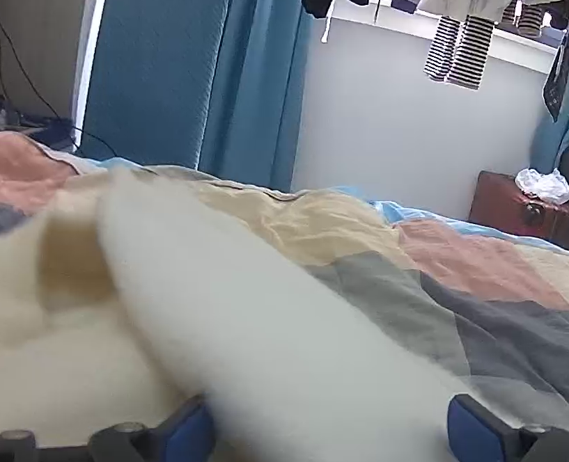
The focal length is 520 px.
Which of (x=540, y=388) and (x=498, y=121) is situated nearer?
(x=540, y=388)

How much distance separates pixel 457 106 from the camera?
2.11 meters

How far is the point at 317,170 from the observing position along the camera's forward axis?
2249 millimetres

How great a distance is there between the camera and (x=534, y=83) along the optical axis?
80.17 inches

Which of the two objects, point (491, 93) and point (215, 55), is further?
point (491, 93)

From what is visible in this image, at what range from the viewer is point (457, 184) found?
222.7cm

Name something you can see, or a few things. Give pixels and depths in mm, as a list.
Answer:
- quilt (568,337): 418 mm
- blue chair (158,72): 1326 mm
- red trunk (520,211): 1713 mm

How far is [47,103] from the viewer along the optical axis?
1.35 meters

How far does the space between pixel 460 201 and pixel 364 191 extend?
444 mm

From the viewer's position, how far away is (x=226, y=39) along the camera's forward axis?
2.00 m

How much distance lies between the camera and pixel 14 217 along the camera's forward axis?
51.7 centimetres

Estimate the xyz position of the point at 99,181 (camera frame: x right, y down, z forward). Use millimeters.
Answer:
(-238, -67, 635)

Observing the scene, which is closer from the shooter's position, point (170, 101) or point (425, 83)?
point (170, 101)

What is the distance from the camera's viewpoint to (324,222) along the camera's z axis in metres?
0.58

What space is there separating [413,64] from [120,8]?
49.32 inches

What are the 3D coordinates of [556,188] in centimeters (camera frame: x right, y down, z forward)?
(98.3, -17.4, 170.0)

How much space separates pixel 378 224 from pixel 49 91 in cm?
114.9

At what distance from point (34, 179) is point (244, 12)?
5.172 feet
